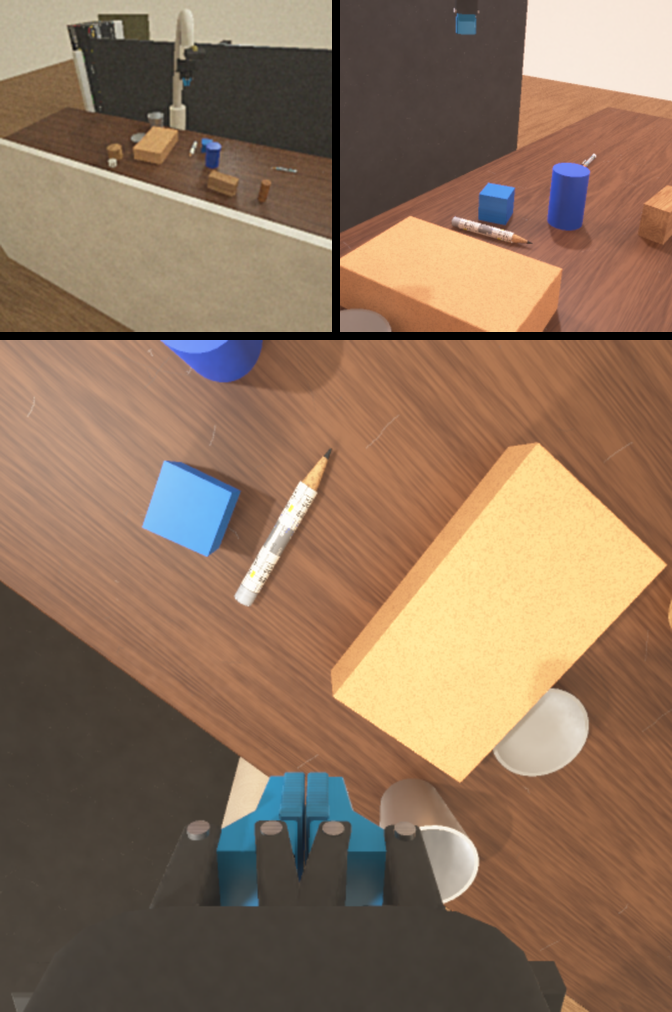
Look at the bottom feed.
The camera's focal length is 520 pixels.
What's the camera's distance to the bowl @ [545, 736]? No need to be exact. 45 centimeters
Distance from the spot at pixel [531, 954] to the marker @ [281, 533]? No need to be exact. 50 centimeters
Estimate depth: the cube @ [191, 507]. No need to be exact. 33 centimeters
depth of the box @ [494, 611]
No need to be exact. 35 centimeters
The spot at pixel [555, 960] and the spot at pixel [349, 549]: which of them is farther from the lens? The spot at pixel [555, 960]
What's the as-the-crow-flies distance from the box @ [494, 611] to the spot at pixel [561, 949]? No need to be exact. 40 centimeters
